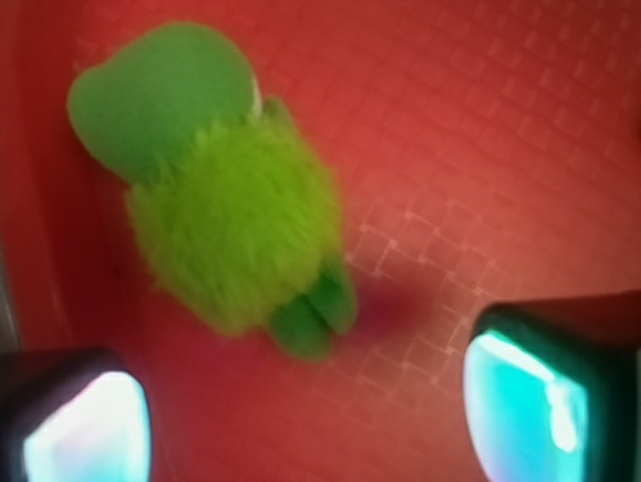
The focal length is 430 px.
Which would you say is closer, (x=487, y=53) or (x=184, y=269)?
(x=184, y=269)

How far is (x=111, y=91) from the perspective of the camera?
0.261 ft

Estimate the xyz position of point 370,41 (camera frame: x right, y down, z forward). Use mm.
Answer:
(13, -53, 110)

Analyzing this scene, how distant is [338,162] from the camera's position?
106 millimetres

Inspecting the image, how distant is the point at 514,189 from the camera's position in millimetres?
111

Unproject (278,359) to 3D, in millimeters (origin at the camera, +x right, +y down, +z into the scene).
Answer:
(-10, 28, 102)

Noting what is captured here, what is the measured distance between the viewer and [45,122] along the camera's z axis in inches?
3.58

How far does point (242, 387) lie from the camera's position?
101 millimetres

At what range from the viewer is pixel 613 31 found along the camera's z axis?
0.384ft

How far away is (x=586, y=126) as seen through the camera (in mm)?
114

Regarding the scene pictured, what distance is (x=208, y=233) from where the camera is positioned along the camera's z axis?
0.07 meters

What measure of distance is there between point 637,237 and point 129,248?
134 mm

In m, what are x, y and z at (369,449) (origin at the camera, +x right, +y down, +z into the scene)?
(0.012, 0.051, 0.104)

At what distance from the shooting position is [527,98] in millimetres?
112

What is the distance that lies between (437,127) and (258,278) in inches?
2.54

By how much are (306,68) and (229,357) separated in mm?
75

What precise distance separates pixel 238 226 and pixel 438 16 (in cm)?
8.4

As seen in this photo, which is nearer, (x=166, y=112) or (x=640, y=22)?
(x=166, y=112)

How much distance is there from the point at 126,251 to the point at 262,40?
0.209ft

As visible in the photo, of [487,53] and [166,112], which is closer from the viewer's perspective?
[166,112]

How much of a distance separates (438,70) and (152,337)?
10.0cm
